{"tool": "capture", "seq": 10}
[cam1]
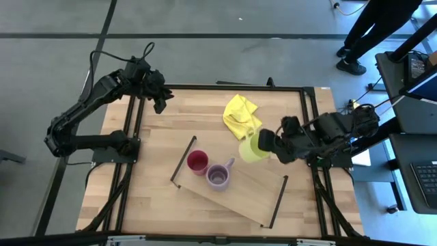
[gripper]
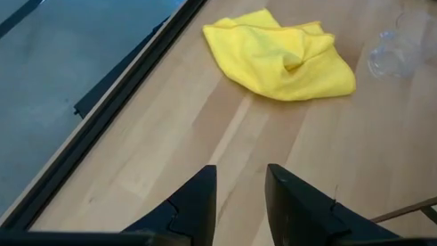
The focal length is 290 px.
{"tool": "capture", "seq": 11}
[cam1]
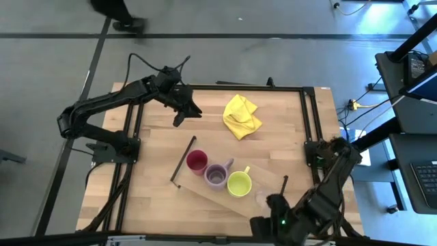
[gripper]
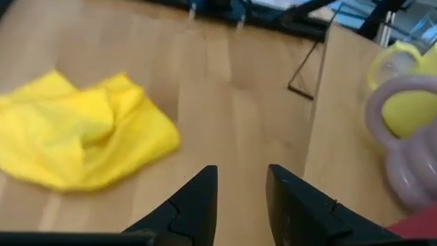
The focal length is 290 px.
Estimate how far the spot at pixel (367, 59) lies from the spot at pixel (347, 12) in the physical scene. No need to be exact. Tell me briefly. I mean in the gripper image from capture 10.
5 inches or so.
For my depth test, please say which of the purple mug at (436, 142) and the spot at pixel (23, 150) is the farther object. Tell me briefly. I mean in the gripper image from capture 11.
The spot at pixel (23, 150).
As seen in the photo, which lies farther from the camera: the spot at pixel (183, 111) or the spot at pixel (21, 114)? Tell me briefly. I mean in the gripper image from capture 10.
The farther one is the spot at pixel (21, 114).
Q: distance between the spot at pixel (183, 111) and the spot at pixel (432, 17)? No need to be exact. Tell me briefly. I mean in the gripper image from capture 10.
Approximately 21 inches.
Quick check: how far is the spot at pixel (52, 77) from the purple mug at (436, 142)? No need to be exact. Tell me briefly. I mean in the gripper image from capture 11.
Close to 18 inches.
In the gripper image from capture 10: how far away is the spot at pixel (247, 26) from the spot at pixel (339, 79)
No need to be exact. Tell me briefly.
Roughly 7 inches.
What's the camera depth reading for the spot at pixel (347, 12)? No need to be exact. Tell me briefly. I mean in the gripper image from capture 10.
Approximately 22 inches.
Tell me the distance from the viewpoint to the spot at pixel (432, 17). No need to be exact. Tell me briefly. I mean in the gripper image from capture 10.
The depth is 22 inches.
